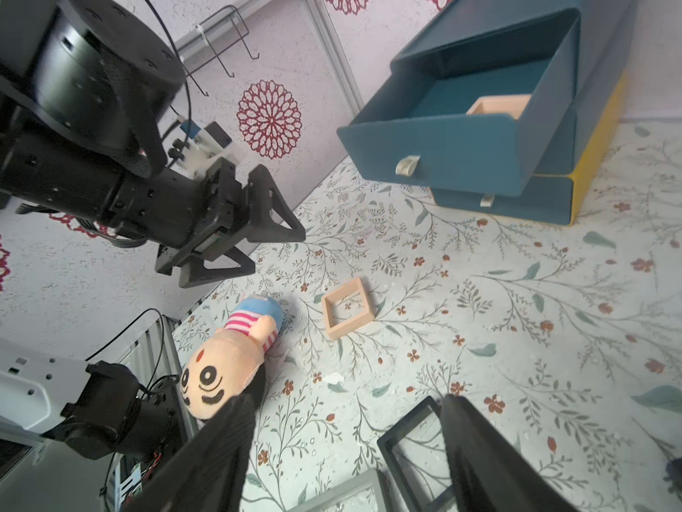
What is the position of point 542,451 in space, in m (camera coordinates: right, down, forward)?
(0.170, 0.153, 0.239)

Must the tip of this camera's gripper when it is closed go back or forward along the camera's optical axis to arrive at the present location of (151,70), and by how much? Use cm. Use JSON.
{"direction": "forward", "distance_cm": 6.5}

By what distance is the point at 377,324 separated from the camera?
1.293 ft

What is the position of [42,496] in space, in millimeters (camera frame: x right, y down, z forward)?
(-498, 373, 494)

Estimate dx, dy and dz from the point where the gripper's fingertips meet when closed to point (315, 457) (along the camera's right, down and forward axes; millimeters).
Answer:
(-31, 162, 230)

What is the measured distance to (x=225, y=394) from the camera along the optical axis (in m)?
0.353

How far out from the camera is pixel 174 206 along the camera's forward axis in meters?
0.228

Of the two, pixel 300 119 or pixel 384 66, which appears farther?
pixel 300 119

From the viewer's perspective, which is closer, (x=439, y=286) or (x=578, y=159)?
(x=578, y=159)

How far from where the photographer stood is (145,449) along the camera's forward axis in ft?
1.346

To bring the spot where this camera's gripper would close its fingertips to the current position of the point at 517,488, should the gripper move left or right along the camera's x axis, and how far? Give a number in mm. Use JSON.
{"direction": "right", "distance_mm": 34}

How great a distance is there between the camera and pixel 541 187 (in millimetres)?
328

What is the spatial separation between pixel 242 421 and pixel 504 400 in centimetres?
27.4

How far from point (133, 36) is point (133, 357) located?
0.671 metres

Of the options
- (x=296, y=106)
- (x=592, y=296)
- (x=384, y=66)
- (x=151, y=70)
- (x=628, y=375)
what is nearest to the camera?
(x=151, y=70)

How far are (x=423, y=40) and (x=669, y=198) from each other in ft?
1.065

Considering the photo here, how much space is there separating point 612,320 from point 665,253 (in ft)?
0.297

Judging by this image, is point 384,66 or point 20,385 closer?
point 20,385

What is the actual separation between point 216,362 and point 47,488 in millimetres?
436

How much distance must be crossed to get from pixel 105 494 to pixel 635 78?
0.952 metres

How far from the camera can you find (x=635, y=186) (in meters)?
0.337

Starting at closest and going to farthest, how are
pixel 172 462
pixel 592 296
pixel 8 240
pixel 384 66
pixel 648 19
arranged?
pixel 172 462
pixel 592 296
pixel 648 19
pixel 8 240
pixel 384 66

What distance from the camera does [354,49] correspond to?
0.718 meters

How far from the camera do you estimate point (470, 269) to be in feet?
1.243

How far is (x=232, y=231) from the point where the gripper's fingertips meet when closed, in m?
0.179

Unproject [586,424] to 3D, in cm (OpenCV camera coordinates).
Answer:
(20.5, 13.1, 23.6)

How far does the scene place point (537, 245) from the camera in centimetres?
35.2
